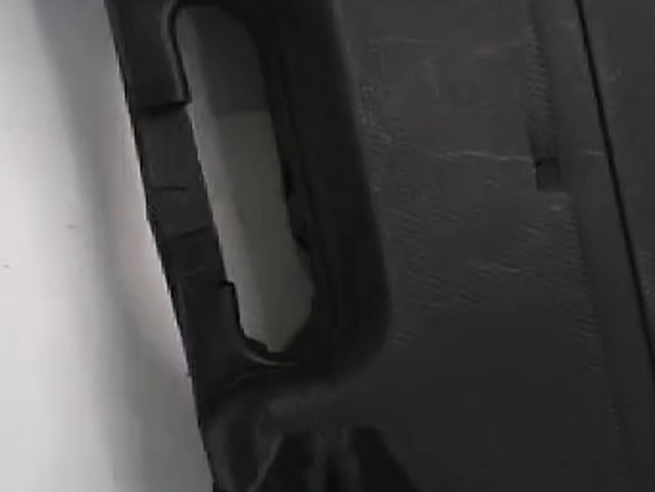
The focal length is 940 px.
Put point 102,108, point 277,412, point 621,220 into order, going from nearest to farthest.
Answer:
point 277,412 → point 621,220 → point 102,108

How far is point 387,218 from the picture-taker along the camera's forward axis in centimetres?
22.5

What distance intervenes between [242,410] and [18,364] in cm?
7.7

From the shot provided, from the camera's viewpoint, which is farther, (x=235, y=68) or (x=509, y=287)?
(x=235, y=68)

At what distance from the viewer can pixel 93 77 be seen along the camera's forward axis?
266mm

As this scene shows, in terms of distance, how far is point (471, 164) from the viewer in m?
0.23

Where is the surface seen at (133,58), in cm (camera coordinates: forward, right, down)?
(23.1, -4.7, -4.5)

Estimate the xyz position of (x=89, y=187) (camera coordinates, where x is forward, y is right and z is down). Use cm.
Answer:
(26.4, -6.6, -1.6)

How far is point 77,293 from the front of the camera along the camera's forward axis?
0.859ft

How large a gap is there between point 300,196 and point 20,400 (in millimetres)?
94

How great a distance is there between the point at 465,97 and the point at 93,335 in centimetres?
12.0

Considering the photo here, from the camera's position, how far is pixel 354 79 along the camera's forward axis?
0.745ft

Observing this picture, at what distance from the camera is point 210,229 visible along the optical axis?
0.785 feet

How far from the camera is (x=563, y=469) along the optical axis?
0.23 metres

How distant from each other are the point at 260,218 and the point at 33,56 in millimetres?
76

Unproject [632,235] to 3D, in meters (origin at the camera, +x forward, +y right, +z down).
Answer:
(0.240, 0.077, -0.003)

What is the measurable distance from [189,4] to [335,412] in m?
0.11

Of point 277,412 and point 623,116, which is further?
point 623,116

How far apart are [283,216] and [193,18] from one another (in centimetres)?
6.2

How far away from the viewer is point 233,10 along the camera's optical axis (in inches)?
9.88

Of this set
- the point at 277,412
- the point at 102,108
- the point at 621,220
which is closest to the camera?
the point at 277,412

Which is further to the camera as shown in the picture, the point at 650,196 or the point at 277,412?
the point at 650,196

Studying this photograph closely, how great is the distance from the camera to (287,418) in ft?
0.71
